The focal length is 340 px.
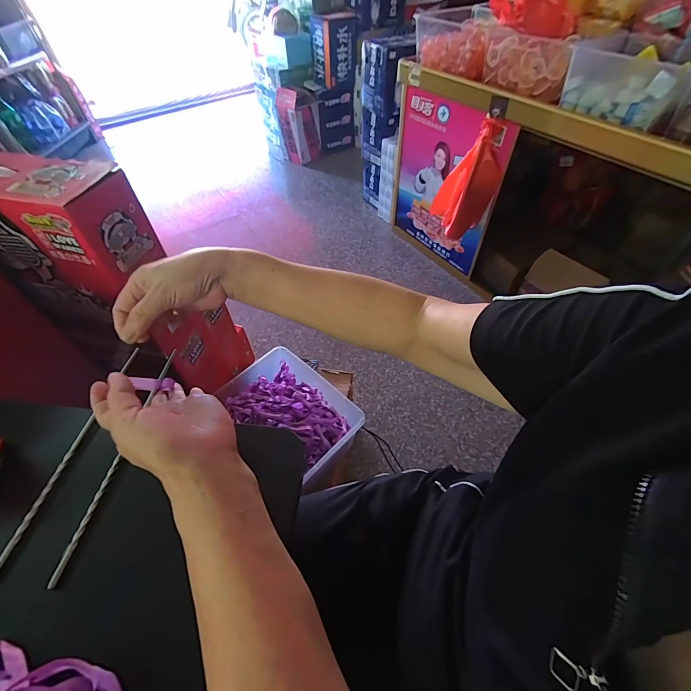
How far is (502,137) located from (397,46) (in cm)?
77.0

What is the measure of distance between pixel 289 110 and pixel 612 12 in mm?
1847

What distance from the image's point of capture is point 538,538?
0.23 m

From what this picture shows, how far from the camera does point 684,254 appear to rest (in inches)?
57.49

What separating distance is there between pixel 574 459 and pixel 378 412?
3.230 feet

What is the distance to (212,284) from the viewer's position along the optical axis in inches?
13.18

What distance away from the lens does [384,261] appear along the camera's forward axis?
1.77 m

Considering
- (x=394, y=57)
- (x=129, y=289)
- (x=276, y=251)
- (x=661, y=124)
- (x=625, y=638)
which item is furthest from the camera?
(x=276, y=251)

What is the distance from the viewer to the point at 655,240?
1483mm

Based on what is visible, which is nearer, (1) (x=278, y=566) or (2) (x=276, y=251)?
(1) (x=278, y=566)

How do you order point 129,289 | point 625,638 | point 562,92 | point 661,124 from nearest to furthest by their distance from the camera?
1. point 625,638
2. point 129,289
3. point 661,124
4. point 562,92

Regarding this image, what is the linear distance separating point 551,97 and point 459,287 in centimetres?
77.1

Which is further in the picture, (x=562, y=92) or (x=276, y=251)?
(x=276, y=251)

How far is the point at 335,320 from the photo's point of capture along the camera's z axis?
1.205 ft

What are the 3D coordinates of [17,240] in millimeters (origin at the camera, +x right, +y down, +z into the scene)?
(-448, -144, 459)

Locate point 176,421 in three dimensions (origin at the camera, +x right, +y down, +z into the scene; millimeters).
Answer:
(-130, 58, 258)

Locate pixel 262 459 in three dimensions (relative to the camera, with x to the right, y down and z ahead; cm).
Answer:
(-8.1, 11.2, 33.0)

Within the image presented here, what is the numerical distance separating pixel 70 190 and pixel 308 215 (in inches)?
73.06

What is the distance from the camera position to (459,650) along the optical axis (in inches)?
11.96

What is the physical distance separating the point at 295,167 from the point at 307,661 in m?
2.92

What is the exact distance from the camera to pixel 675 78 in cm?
80.8

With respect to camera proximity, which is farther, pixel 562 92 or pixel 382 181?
pixel 382 181

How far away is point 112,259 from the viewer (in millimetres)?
459
